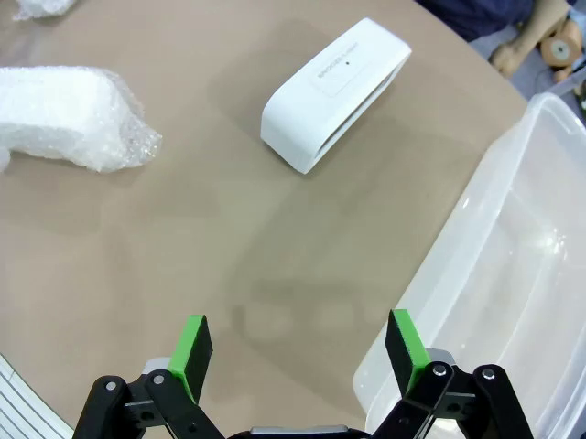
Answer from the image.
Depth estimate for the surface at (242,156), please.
27.4 centimetres

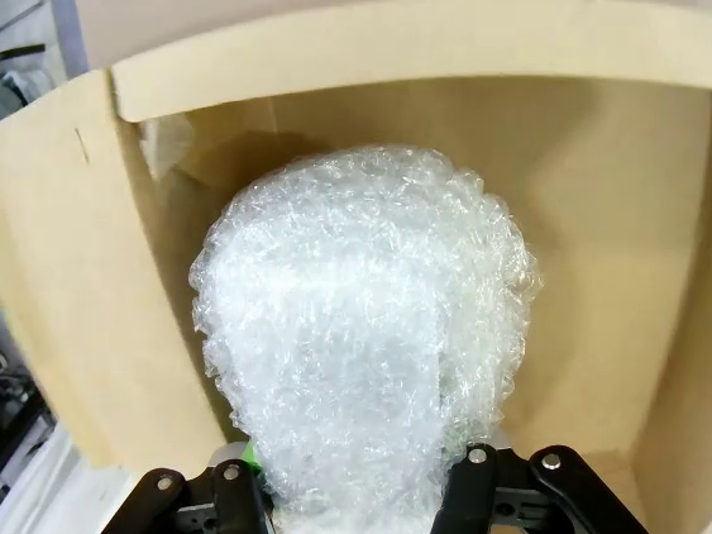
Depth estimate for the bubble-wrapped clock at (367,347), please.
9.6 centimetres

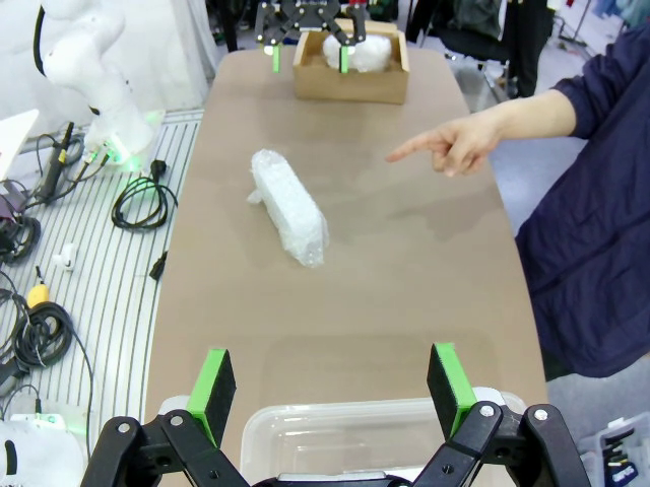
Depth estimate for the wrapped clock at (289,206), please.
53.7 centimetres

